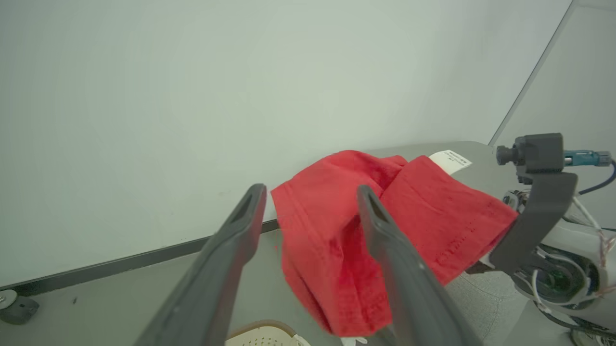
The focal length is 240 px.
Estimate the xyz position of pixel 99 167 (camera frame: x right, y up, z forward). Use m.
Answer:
(-0.406, 0.033, 0.438)

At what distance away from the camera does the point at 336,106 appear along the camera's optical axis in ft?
2.213

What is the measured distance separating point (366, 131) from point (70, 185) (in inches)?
30.82

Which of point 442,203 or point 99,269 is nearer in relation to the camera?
point 442,203

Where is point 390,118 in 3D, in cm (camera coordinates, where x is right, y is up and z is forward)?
(29.3, 23.8, 83.5)

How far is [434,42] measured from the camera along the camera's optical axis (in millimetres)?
723

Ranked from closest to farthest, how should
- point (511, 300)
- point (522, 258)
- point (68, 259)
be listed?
point (522, 258), point (511, 300), point (68, 259)

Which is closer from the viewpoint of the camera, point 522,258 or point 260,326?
point 522,258

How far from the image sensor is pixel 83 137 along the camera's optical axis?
1.303ft

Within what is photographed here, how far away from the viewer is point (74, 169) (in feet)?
1.364

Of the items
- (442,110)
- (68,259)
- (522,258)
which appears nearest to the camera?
(522,258)

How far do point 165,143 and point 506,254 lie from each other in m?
0.568

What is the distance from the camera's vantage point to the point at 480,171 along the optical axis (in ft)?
2.602

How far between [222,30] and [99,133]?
293 millimetres

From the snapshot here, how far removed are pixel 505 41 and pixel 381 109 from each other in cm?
70.9

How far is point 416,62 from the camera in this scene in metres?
0.733

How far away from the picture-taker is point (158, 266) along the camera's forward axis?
0.629 metres

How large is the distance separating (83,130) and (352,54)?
1.990 ft

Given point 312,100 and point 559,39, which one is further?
point 559,39

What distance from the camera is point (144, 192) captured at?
0.515 m

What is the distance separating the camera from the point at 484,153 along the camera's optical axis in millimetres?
1033

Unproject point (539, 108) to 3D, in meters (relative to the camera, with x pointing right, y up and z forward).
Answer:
(1.165, 0.387, 1.120)

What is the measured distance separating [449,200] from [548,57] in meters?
1.507
